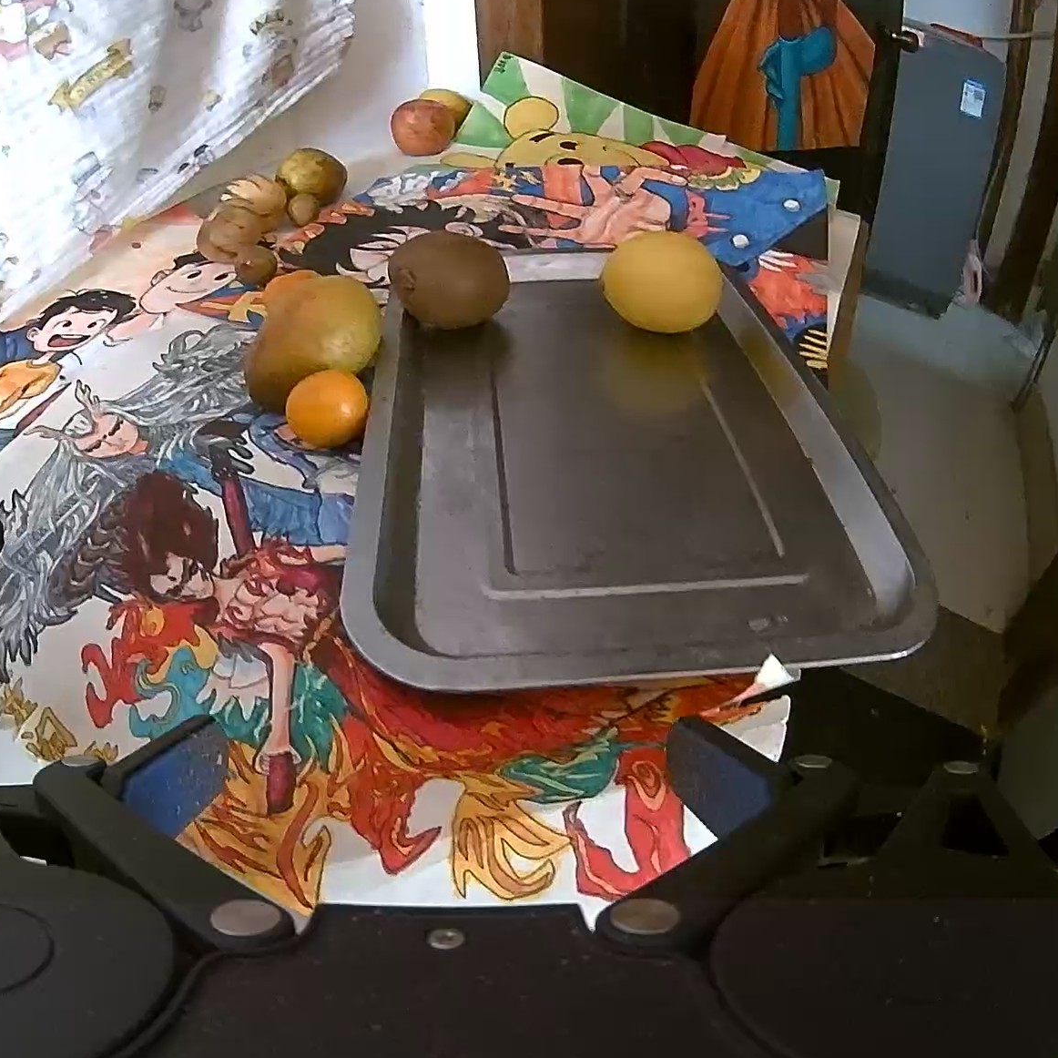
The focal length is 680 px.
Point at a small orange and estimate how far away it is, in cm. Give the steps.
Location: (328, 409)
Endpoints: (326, 371), (326, 449)
Span in the image = 449 - 371 = 78 px
Actual span ≈ 3.3 cm
Depth = focal length · actual span / span in the image = 680 · 3.3 / 78 = 28.8 cm
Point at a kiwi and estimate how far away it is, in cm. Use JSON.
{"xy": [448, 279], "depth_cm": 31.6}
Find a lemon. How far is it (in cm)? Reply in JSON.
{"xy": [660, 280], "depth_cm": 30.1}
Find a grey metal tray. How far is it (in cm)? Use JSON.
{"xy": [621, 495], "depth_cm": 25.4}
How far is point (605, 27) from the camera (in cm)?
62.6
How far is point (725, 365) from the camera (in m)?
0.31
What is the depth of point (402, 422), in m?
0.28
